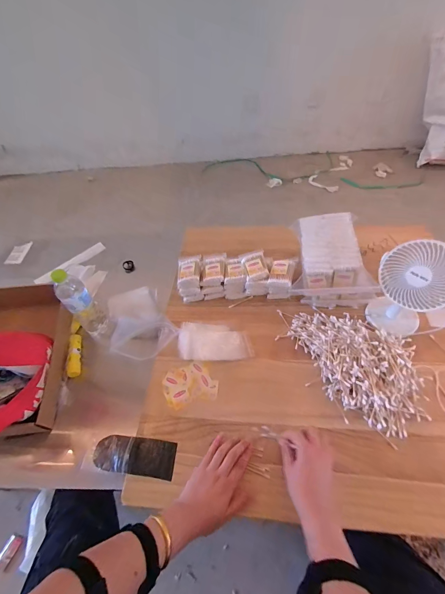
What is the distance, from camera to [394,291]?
584 mm

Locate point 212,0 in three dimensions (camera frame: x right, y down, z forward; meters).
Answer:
(-0.068, -1.916, 1.787)

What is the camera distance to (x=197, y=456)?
21.05 inches

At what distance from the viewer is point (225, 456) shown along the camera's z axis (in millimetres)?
508

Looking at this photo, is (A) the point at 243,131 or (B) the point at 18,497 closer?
(B) the point at 18,497

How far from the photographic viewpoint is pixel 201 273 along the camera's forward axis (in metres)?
0.751

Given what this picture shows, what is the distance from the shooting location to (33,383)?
0.581 meters

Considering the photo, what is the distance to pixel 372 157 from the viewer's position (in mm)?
2190

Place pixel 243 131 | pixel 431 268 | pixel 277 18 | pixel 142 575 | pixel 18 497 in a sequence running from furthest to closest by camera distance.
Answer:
pixel 243 131
pixel 277 18
pixel 18 497
pixel 431 268
pixel 142 575

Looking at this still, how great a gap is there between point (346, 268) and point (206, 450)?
0.472 meters

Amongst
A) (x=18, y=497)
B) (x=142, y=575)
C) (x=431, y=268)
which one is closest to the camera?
(x=142, y=575)

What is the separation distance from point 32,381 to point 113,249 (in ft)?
1.941

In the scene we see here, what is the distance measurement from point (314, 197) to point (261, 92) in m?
1.003

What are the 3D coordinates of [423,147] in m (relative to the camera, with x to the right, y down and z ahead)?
(1.457, -1.078, 1.994)

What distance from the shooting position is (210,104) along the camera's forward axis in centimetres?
219.6

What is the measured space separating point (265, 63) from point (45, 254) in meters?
2.059

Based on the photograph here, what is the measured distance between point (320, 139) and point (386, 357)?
228.7cm

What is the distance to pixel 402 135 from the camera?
207.3 centimetres

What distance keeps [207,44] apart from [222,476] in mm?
2538

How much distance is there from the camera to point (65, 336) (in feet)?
2.383

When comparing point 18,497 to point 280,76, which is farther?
point 280,76

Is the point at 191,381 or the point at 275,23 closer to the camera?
the point at 191,381

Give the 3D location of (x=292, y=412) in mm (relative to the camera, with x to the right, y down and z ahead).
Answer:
(150, 245, 589)
